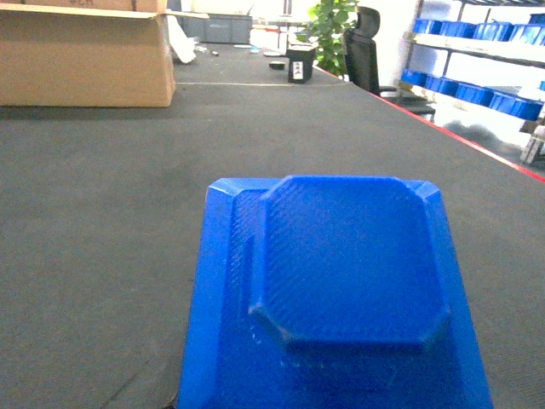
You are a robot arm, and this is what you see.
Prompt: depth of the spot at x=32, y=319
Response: 13.4 in

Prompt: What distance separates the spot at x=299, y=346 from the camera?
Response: 2.7 in

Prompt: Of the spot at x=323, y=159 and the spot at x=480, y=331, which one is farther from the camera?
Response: the spot at x=323, y=159

